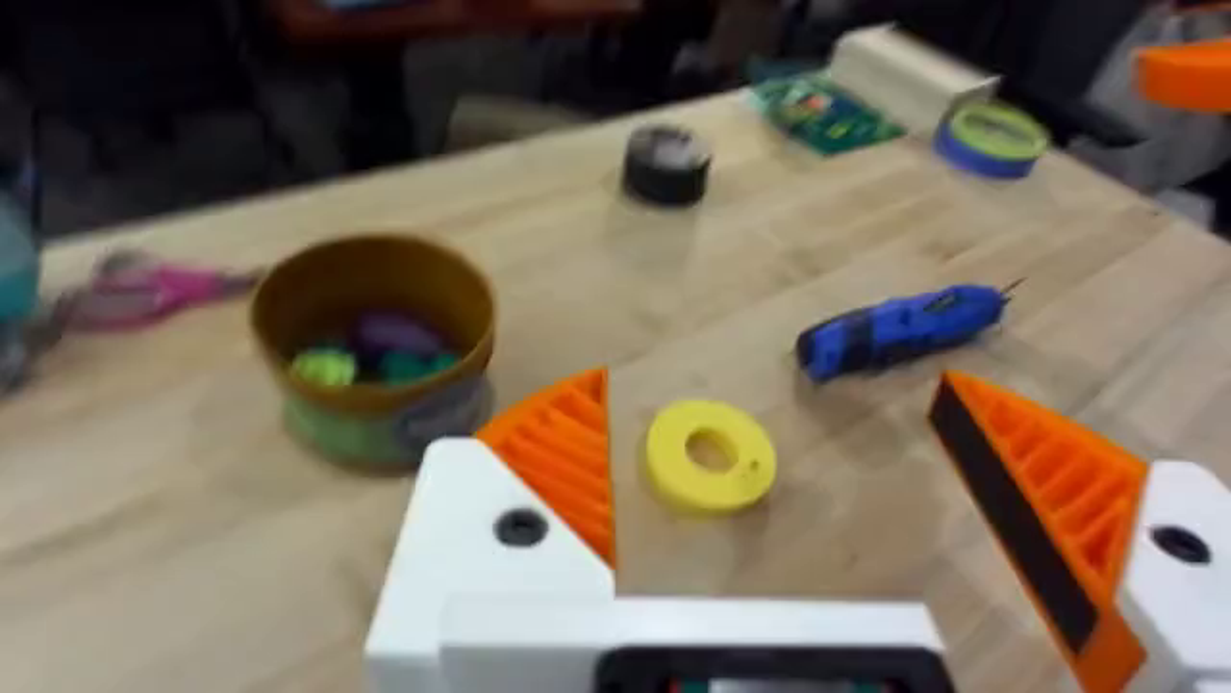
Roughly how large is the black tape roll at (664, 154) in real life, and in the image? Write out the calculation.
Actual size: about 7.8 cm
Edges: (626, 157), (706, 172)
Size in the image = sqrt((706 - 626)^2 + (172 - 157)^2) = 81 px
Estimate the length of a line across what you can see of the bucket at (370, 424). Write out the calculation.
Actual size: about 14.9 cm
Edges: (372, 235), (372, 468)
Size in the image = 468 - 235 = 233 px
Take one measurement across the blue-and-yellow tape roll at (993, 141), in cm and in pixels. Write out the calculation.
Actual size: about 10.8 cm
Edges: (949, 119), (1033, 161)
Size in the image = sqrt((1033 - 949)^2 + (161 - 119)^2) = 94 px
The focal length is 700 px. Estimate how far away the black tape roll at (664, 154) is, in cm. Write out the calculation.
Depth = focal length * actual size / size in the image = 700 * 7.8 / 81 = 67.4 cm
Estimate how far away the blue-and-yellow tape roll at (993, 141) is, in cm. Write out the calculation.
Depth = focal length * actual size / size in the image = 700 * 10.8 / 94 = 80.4 cm
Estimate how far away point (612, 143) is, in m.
0.766
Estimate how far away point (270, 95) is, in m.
2.363
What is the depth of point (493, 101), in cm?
239.2
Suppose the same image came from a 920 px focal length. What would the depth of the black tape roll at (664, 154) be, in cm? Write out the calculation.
Depth = focal length * actual size / size in the image = 920 * 7.8 / 81 = 88.6 cm
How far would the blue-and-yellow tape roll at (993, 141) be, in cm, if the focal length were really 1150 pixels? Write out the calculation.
Depth = focal length * actual size / size in the image = 1150 * 10.8 / 94 = 132.1 cm
